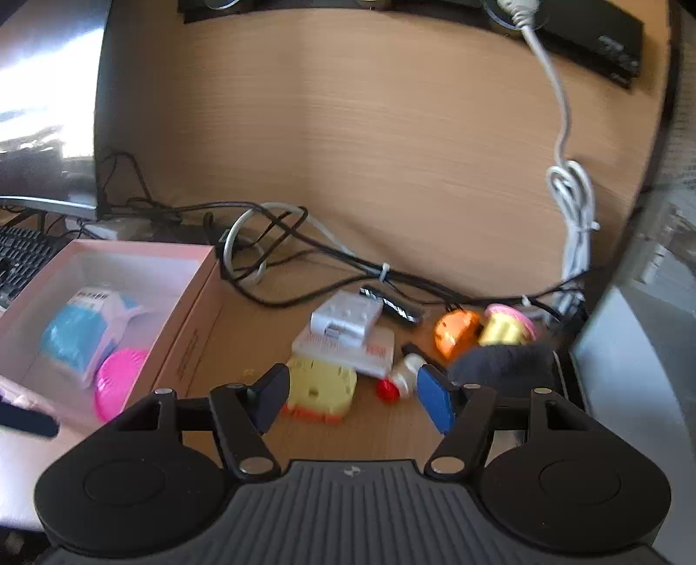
Query: please estimate depth for the spot at [545, 366]
(Unit: m) Round it.
Result: approximately 0.21 meters
Query: please estimate depth for the spot at [547, 108]
(Unit: m) Round it.
Result: approximately 0.23 meters
Query: please estimate depth for the spot at [127, 114]
(Unit: m) Round it.
Result: approximately 0.32 meters
Query: please estimate depth for the spot at [153, 184]
(Unit: m) Round it.
Result: approximately 0.38 meters
Query: please estimate depth for the spot at [123, 247]
(Unit: m) Round it.
Result: approximately 0.27 meters
Query: please estimate depth for the spot at [406, 279]
(Unit: m) Round it.
Result: approximately 0.34 meters
Query: How far back from the lens is the spot at [164, 356], in m? Round it.
Result: approximately 0.19 meters
